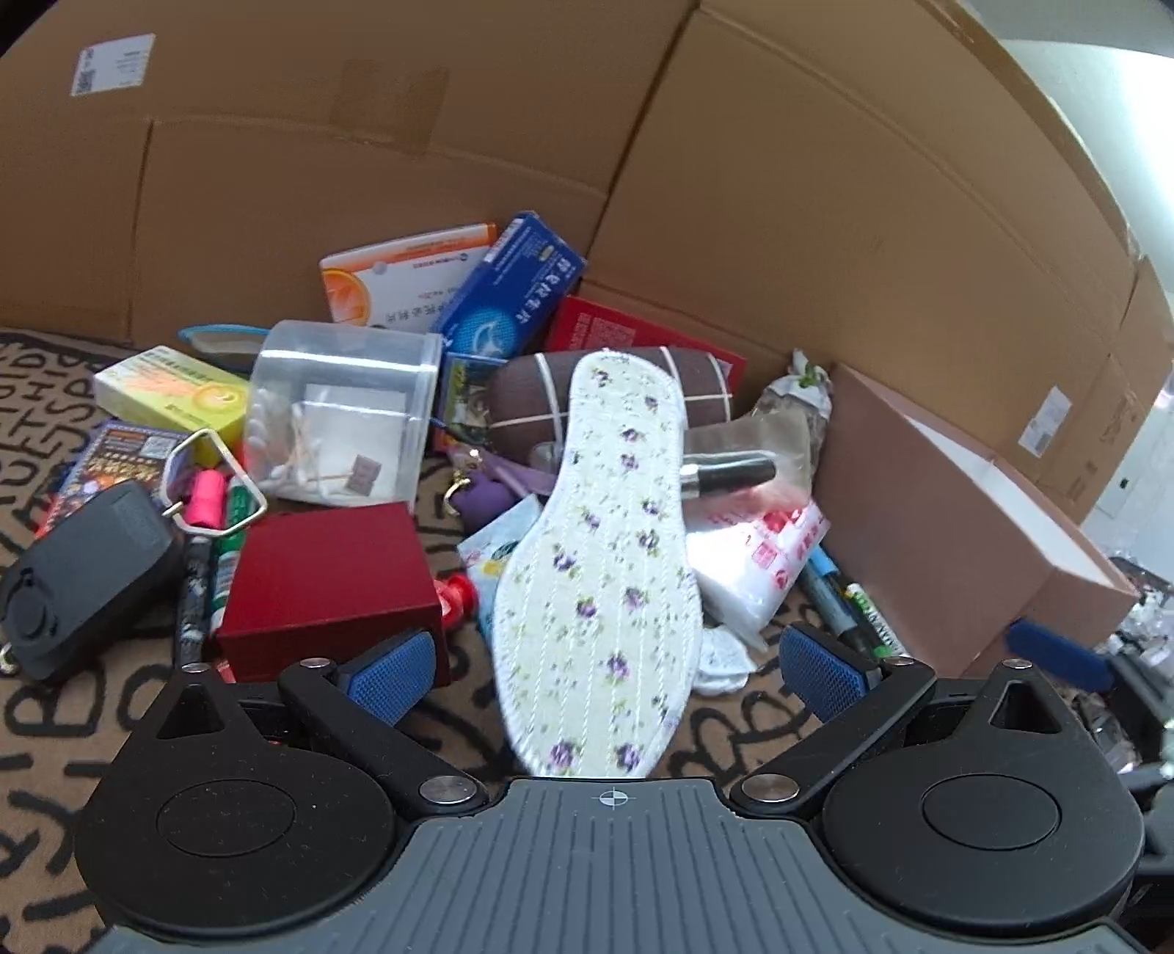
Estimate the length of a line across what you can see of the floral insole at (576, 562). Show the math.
Actual span ≈ 7.2 cm
Endpoints: (510, 557), (692, 572)
Apparent span = √((692 − 510)² + (572 − 557)²) = 183 px
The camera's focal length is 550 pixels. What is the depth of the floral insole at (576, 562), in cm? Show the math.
Depth = focal length × actual span ÷ apparent span = 550 × 7.2 ÷ 183 = 21.6 cm
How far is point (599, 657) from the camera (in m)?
0.178
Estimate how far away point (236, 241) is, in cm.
27.3
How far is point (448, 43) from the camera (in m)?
0.240
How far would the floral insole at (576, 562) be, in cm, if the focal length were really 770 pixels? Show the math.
Depth = focal length × actual span ÷ apparent span = 770 × 7.2 ÷ 183 = 30.3 cm
